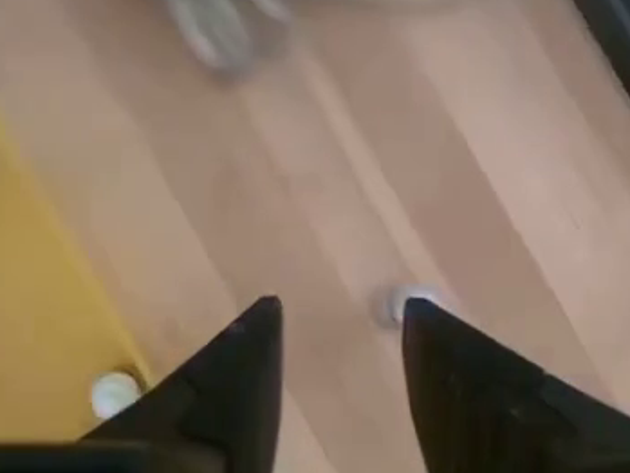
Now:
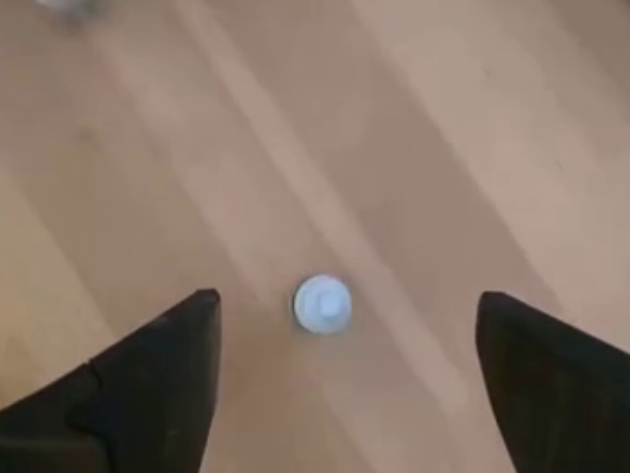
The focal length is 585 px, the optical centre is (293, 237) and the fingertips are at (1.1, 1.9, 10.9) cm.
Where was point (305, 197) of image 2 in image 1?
[389, 224]
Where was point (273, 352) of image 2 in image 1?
[361, 339]
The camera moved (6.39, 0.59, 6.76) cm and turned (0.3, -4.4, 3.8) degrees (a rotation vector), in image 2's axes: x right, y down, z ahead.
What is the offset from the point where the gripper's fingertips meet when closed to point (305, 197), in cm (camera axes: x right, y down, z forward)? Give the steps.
In image 1: (389, 224)
Lens distortion: small
Corrected for the turn = (389, 224) rotated by (-0.3, 4.4, -3.8) degrees = (435, 219)
Parallax in x = 435 - 305 = 130 px
Pixels from centre = 435 - 293 = 142 px
Depth = (focal length * move right - pixels from centre * move ahead) / parallax = (585 * 6.39 - 142 * 6.76) / 130 = (3738.15 - 959.92) / 130 = 2778.23 / 130 = 21.4 cm
Right of the camera = (x - centre x) * depth / focal length = (305 - 293) * 21.4 / 585 = 0.4 cm
Down from the camera = (y - centre y) * depth / focal length = (197 - 237) * 21.4 / 585 = -1.5 cm
Offset = (right, down, depth) - fingertips = (0.4, -1.5, 21.4) - (1.1, 1.9, 10.9) = (-0.7, -3.4, 10.5) cm
Between the fingers? no
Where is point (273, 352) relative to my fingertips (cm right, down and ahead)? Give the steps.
In image 1: (361, 339)
Lens distortion: small
Corrected for the turn = (361, 339) rotated by (-0.3, 4.4, -3.8) degrees = (414, 337)
Parallax in x = 414 - 273 = 141 px
Pixels from centre = 414 - 293 = 121 px
Depth = (focal length * move right - pixels from centre * move ahead) / parallax = (585 * 6.39 - 121 * 6.76) / 141 = (3738.15 - 817.96) / 141 = 2920.19 / 141 = 20.7 cm
Right of the camera = (x - centre x) * depth / focal length = (273 - 293) * 20.7 / 585 = -0.7 cm
Down from the camera = (y - centre y) * depth / focal length = (352 - 237) * 20.7 / 585 = 4.1 cm
Offset = (right, down, depth) - fingertips = (-0.7, 4.1, 20.7) - (1.1, 1.9, 10.9) = (-1.8, 2.2, 9.8) cm
Between the fingers? no
